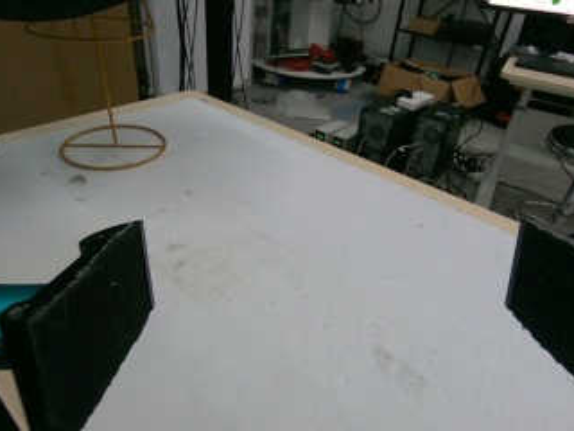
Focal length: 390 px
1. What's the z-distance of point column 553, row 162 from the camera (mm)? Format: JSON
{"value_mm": 2291}
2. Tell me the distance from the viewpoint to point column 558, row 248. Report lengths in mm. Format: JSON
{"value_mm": 75}
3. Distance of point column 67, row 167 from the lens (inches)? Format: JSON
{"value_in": 22.2}
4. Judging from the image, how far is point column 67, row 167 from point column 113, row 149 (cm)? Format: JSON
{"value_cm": 7.9}
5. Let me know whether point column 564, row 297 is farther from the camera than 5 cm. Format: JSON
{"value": true}
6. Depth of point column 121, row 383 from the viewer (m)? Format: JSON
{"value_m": 0.304}
